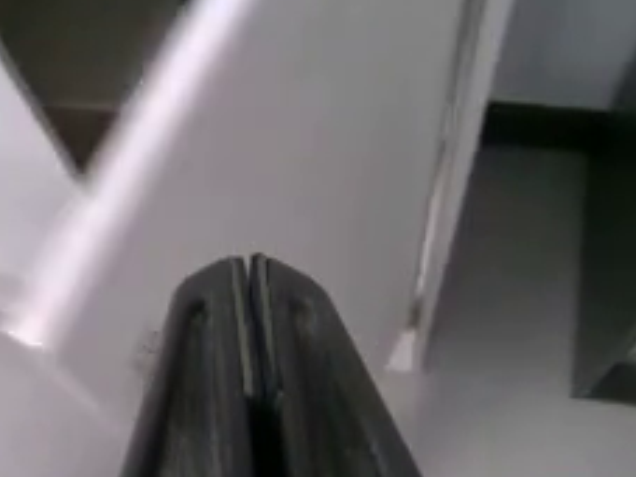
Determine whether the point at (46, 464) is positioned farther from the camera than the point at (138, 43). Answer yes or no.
Yes

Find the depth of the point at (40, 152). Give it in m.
Approx. 0.597 m

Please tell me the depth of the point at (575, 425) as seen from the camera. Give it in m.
Approx. 1.029 m

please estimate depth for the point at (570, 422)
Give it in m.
Approx. 1.030 m

